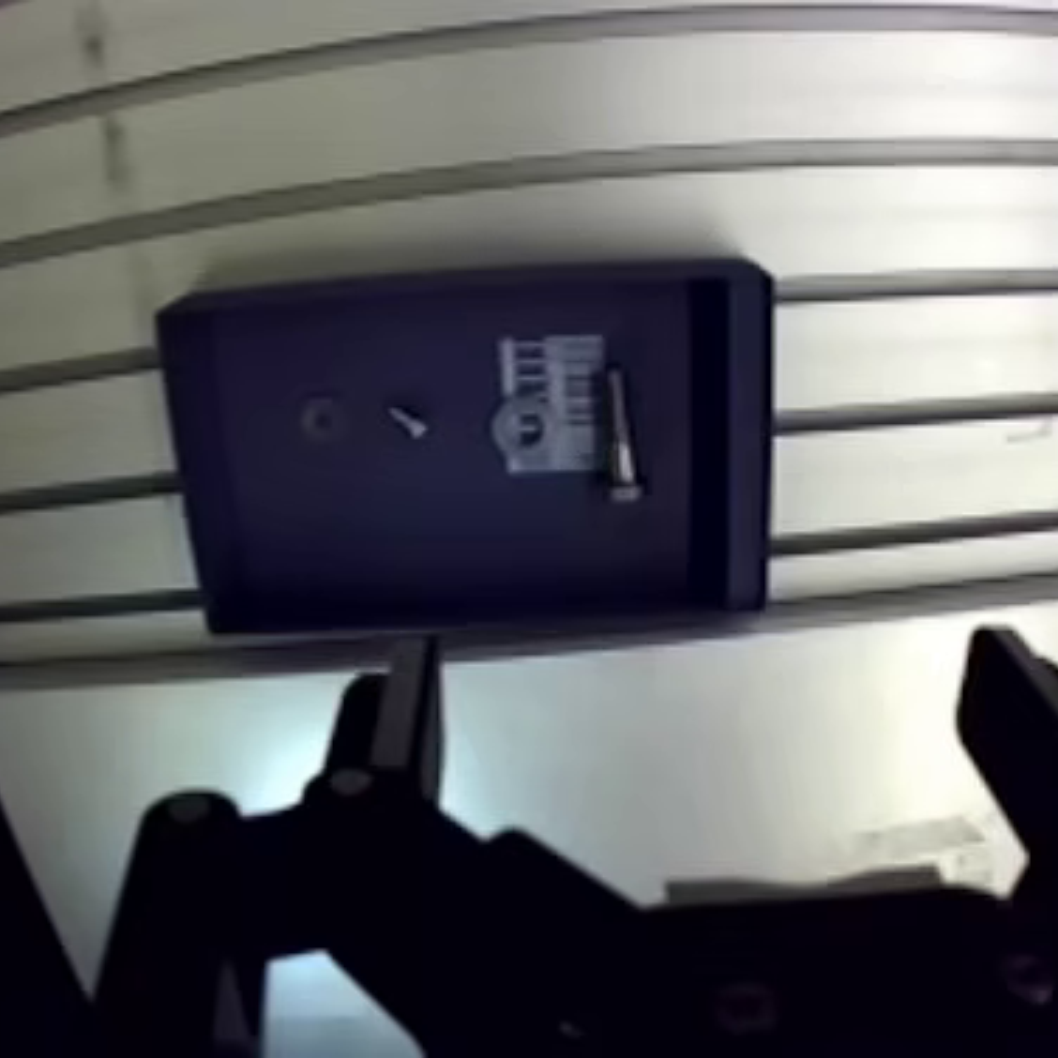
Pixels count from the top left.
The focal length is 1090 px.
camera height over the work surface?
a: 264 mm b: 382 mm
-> b
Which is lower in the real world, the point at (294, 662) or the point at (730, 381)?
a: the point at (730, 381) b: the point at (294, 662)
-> b
